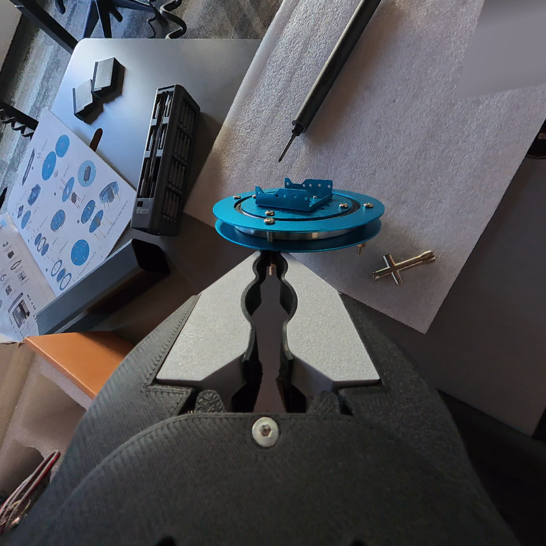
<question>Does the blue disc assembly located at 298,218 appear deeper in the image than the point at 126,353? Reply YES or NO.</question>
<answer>NO</answer>
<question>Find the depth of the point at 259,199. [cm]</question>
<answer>That's 15.2 cm.</answer>
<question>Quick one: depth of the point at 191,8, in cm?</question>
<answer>It's about 133.5 cm away.</answer>
